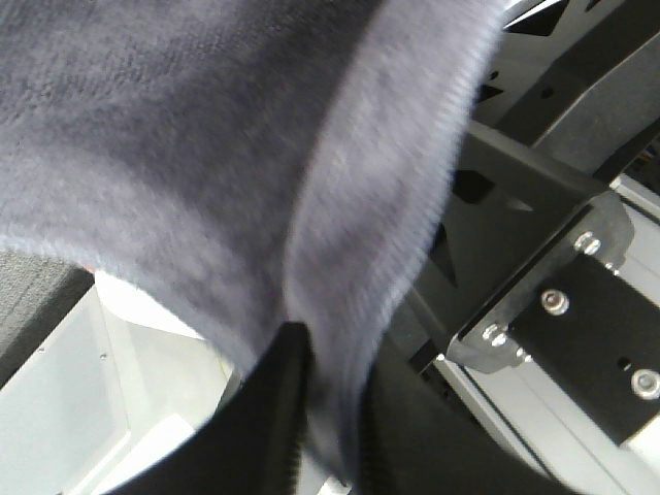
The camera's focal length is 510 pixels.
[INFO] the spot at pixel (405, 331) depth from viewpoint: 31.4 cm
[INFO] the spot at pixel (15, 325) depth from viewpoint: 101.7 cm
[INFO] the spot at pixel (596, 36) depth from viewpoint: 25.3 cm
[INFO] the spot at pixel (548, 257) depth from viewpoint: 19.3 cm
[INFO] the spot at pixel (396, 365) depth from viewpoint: 9.5 cm
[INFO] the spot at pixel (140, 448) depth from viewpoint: 72.5 cm
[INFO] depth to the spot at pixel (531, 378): 29.5 cm
